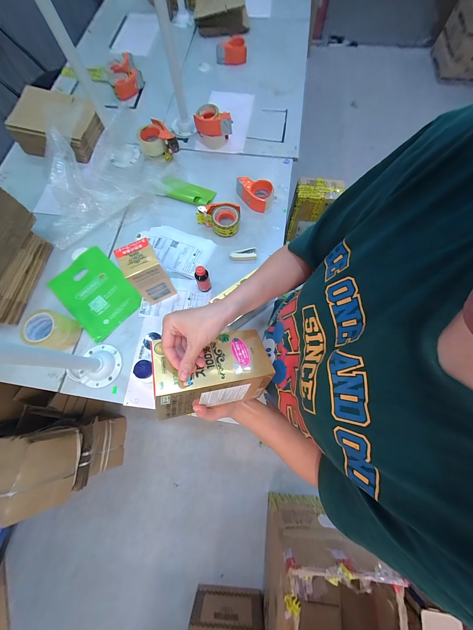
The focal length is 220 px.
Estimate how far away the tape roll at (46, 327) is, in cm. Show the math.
Opposite edges: (20, 324), (81, 334)
Actual size ≈ 17.5 cm
Size in pixels = √((81 - 20)² + (334 - 324)²) = 62 px
Depth = focal length · actual size / size in pixels = 220 · 17.5 / 62 = 62.1 cm
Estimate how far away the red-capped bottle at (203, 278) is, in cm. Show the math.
Opposite edges: (199, 265), (205, 292)
Actual size ≈ 8.5 cm
Size in pixels = √((205 - 199)² + (292 - 265)²) = 28 px
Depth = focal length · actual size / size in pixels = 220 · 8.5 / 28 = 66.8 cm
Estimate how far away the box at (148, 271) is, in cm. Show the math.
Opposite edges: (128, 244), (160, 301)
Actual size ≈ 19.4 cm
Size in pixels = √((160 - 128)² + (301 - 244)²) = 65 px
Depth = focal length · actual size / size in pixels = 220 · 19.4 / 65 = 65.7 cm
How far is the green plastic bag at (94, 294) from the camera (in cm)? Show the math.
Opposite edges: (71, 264), (122, 322)
Actual size ≈ 25.8 cm
Size in pixels = √((122 - 71)² + (322 - 264)²) = 77 px
Depth = focal length · actual size / size in pixels = 220 · 25.8 / 77 = 73.7 cm
